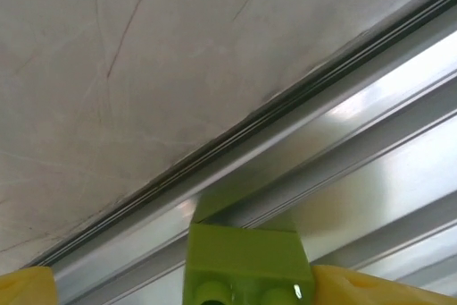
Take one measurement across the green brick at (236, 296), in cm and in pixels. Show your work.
Actual span ≈ 3.2 cm
Edges: (183, 293), (311, 302)
Apparent span = √((311 − 183)² + (302 − 293)²) = 128 px
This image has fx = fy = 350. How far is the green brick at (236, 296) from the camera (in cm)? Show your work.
Depth = focal length × actual span / apparent span = 350 × 3.2 / 128 = 8.8 cm
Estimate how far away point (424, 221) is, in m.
0.093
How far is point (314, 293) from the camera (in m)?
0.087
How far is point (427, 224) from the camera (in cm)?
9.3
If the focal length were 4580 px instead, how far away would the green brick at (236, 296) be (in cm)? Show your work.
Depth = focal length × actual span / apparent span = 4580 × 3.2 / 128 = 114.5 cm
